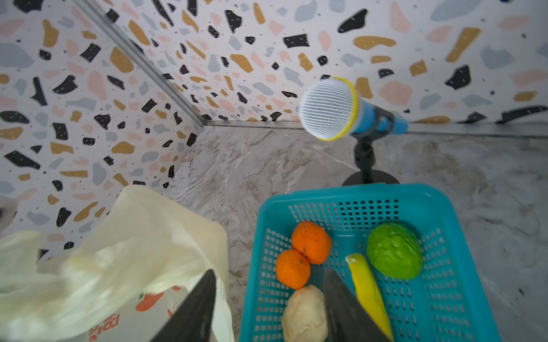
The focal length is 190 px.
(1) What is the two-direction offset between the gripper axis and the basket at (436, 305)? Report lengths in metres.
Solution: Right 0.211 m, down 0.162 m
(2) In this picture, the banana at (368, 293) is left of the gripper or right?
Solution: Right
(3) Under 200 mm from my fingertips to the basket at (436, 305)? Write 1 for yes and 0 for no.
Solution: 0
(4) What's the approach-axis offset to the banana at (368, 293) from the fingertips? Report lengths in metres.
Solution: 0.106 m
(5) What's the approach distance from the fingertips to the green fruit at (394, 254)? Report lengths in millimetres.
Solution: 116 mm
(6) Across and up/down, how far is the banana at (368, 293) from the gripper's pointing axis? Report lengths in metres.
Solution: Right 0.143 m, down 0.186 m
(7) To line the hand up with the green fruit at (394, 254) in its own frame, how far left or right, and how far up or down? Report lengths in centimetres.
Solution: Right 16.8 cm, down 12.2 cm
